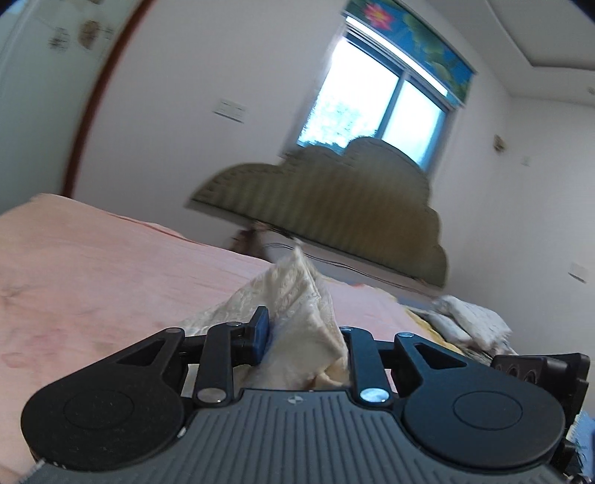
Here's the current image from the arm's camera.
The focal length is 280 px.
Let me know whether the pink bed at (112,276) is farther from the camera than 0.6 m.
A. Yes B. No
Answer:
B
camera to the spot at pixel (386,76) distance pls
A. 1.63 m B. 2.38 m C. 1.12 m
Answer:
A
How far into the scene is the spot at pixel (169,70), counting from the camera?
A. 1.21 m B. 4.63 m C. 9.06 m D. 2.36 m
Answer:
A
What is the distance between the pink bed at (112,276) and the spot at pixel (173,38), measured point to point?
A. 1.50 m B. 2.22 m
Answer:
A
